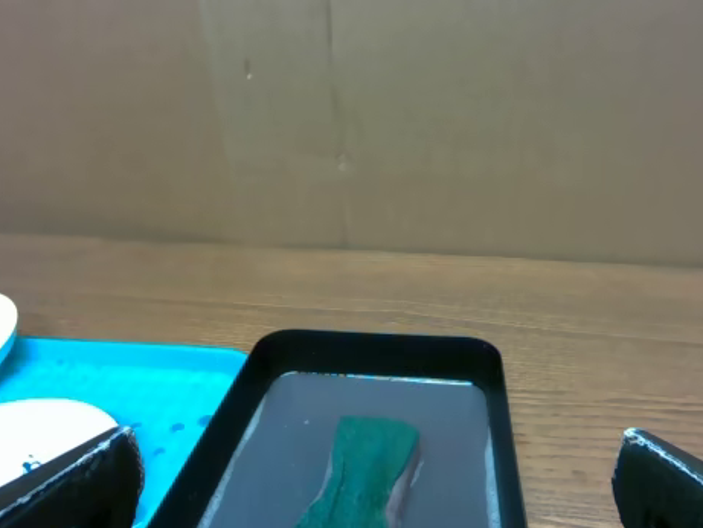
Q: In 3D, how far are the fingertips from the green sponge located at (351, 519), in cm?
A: 19.5 cm
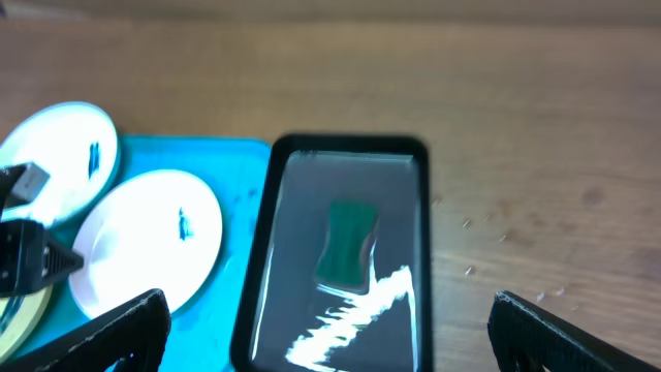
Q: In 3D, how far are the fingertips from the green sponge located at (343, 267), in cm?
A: 27.3 cm
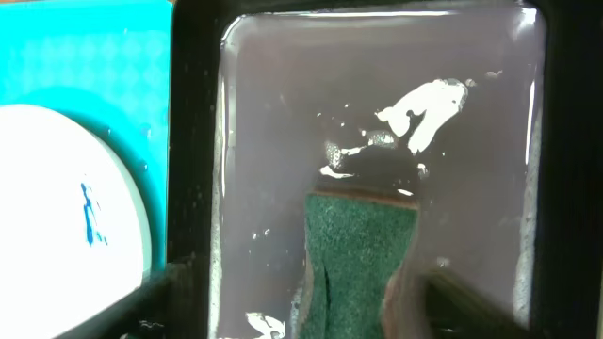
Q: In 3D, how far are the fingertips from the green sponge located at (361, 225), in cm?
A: 5.8 cm
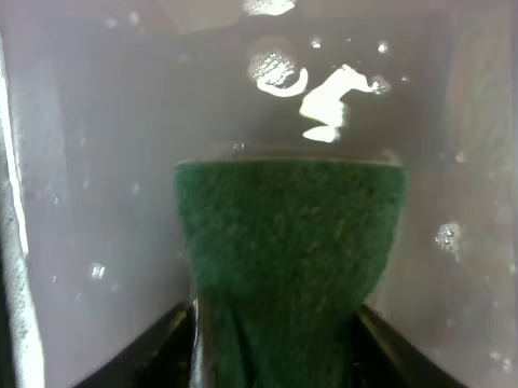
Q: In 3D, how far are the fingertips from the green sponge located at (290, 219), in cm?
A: 3.3 cm
